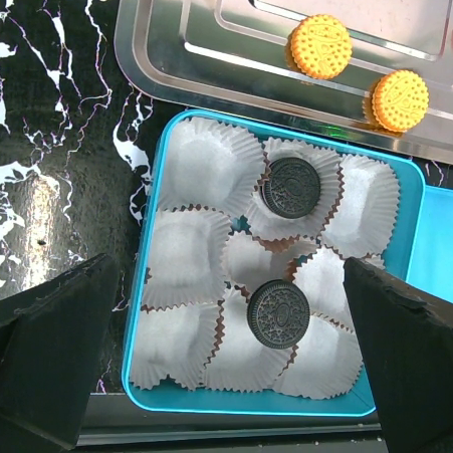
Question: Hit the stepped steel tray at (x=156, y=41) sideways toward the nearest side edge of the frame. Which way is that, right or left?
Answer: Left

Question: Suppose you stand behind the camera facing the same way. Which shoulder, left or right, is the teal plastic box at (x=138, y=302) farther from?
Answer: Right

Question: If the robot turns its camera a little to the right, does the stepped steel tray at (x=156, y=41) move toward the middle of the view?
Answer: No

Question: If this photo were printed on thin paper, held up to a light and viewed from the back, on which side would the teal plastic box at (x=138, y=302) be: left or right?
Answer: Right

